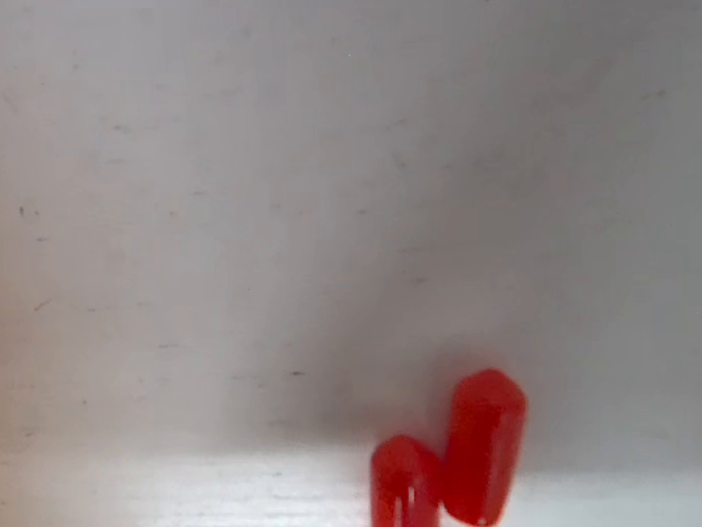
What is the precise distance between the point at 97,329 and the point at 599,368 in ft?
0.285

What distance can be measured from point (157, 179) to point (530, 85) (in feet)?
0.199

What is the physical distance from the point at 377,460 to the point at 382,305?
25mm

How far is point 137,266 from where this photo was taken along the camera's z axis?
119 millimetres

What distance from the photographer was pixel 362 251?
121 millimetres

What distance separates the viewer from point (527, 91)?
119 mm

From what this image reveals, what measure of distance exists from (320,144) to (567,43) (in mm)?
39

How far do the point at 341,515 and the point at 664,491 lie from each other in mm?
55

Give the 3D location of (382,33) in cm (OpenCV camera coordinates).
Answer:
(0.3, -3.3, 11.6)

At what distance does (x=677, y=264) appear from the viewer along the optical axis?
123 mm

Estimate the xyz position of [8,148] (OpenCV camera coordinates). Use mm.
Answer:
(-60, -19, 115)

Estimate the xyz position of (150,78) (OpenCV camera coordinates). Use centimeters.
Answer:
(-3.4, -2.8, 11.5)

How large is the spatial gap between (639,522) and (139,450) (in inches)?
3.54

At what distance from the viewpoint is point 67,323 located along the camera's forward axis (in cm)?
12.0

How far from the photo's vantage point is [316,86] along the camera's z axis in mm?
117

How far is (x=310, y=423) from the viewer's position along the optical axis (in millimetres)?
125

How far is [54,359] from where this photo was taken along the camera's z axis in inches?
4.76

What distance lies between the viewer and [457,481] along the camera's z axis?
0.390 ft
